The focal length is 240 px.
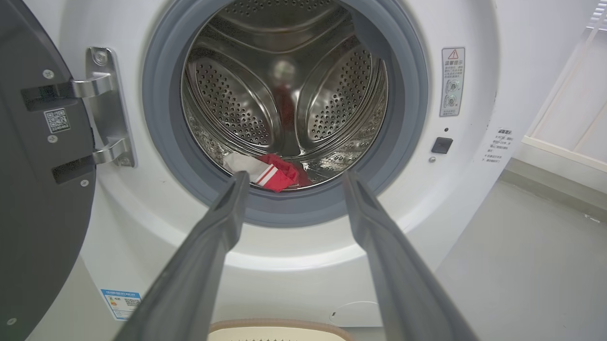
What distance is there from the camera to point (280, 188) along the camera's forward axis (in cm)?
42.4

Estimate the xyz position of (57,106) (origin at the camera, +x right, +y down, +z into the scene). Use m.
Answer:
(-0.223, -0.058, 0.201)

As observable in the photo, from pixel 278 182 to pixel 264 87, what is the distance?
0.331m

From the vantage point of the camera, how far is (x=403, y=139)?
315 mm

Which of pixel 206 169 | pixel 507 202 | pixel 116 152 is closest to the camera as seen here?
pixel 116 152

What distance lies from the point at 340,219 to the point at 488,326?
0.589 metres

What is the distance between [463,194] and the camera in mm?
348

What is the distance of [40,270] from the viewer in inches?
9.05

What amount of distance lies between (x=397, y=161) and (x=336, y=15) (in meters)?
0.430

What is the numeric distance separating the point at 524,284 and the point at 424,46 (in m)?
0.918

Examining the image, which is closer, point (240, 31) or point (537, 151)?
point (240, 31)

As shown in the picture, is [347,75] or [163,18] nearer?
[163,18]

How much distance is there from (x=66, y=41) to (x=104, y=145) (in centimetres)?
11.7

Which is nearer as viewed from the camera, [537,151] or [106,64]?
[106,64]

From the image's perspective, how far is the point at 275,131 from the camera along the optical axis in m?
0.707

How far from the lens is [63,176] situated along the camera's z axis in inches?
8.98

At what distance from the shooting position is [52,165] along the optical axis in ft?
0.698

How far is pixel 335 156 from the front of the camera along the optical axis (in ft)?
2.293

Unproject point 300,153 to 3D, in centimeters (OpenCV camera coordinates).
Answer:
(-1.0, -5.5, 74.9)

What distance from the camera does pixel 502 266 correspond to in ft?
2.644

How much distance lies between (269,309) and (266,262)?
136mm

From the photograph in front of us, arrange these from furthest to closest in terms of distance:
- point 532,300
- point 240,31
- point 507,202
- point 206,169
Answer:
point 507,202, point 532,300, point 240,31, point 206,169

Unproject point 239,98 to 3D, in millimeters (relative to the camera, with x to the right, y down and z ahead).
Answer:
(-178, -200, 654)
